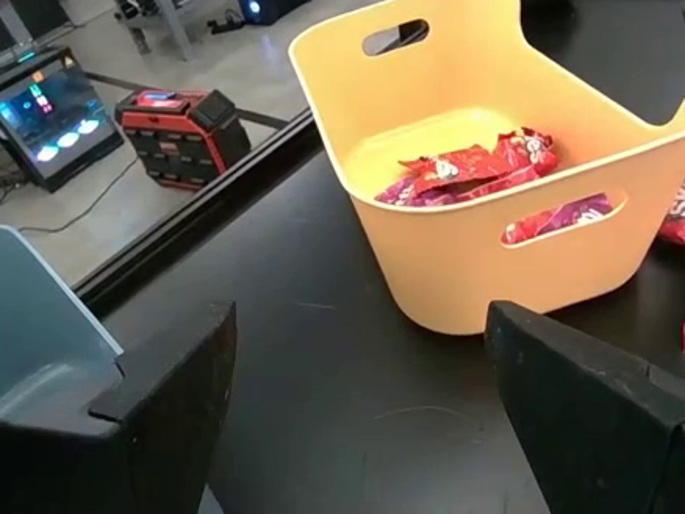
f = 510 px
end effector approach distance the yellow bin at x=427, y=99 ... 0.38 m
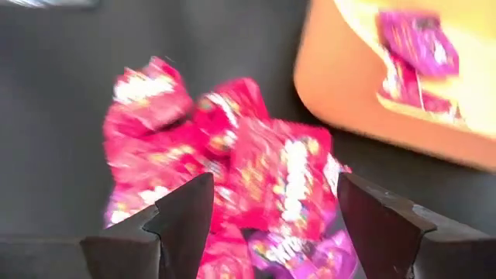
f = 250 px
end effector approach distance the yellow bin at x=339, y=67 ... 0.05 m
